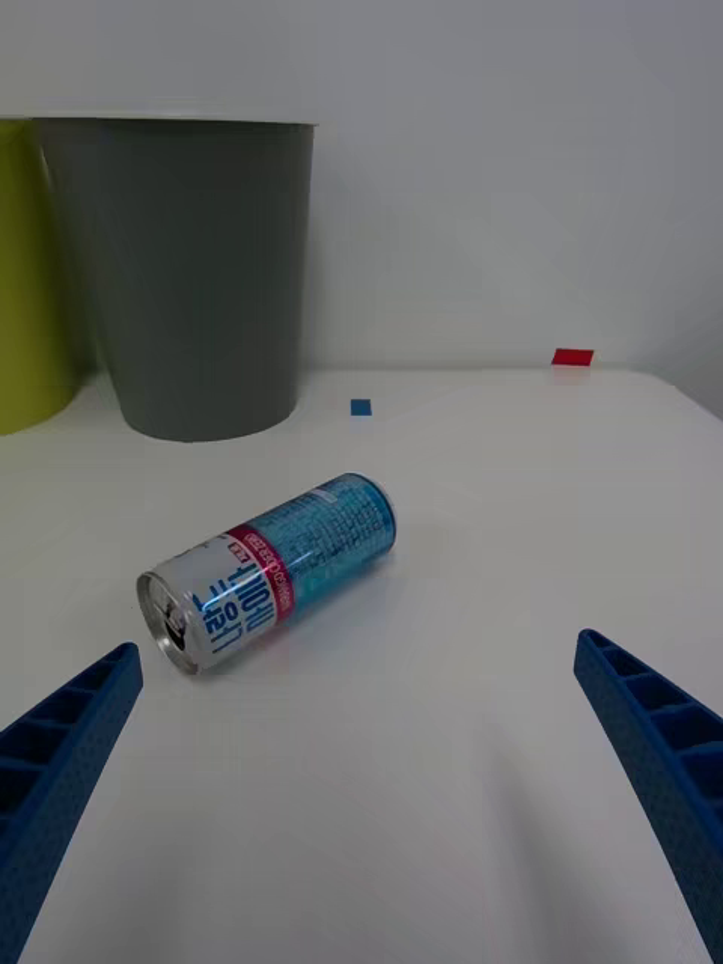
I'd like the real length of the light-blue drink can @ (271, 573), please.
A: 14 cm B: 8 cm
A

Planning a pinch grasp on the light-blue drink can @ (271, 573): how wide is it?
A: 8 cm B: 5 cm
B

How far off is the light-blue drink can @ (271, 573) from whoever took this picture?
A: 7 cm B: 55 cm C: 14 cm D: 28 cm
D

